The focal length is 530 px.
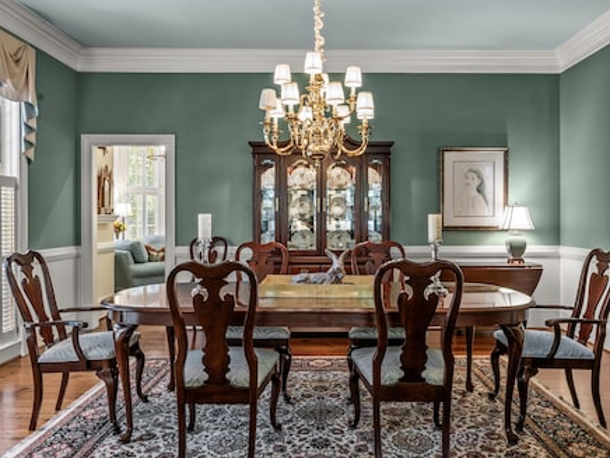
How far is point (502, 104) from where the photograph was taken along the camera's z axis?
5.49 meters

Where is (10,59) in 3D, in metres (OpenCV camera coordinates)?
(-2.34, -1.35, 4.28)

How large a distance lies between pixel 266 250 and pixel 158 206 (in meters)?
5.54

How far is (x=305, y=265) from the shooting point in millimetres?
5118

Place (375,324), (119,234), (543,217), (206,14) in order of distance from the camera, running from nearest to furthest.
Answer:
(375,324), (206,14), (543,217), (119,234)

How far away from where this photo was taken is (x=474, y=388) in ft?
11.6

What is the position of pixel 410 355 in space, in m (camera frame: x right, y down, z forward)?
(0.48, 0.57, 2.36)

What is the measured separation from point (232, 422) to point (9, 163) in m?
3.04

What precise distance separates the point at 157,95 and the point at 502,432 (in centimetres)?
451

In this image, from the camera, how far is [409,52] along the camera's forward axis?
541 cm

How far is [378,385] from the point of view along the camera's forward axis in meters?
2.38

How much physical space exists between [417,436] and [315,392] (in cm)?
87

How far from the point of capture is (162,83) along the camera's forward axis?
5.55 meters

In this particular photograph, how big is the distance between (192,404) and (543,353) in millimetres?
1815

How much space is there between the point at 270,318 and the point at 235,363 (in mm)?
274

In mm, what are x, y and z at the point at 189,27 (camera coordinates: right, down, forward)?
(-1039, -1820, 4815)

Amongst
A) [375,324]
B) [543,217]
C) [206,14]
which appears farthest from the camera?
[543,217]

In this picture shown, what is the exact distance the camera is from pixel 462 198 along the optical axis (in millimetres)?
5479

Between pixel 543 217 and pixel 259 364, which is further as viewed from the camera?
pixel 543 217

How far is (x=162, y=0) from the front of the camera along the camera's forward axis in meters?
4.24

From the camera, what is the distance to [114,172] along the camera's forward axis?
27.1 feet

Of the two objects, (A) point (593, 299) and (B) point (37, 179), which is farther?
(B) point (37, 179)

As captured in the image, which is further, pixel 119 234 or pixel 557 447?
pixel 119 234
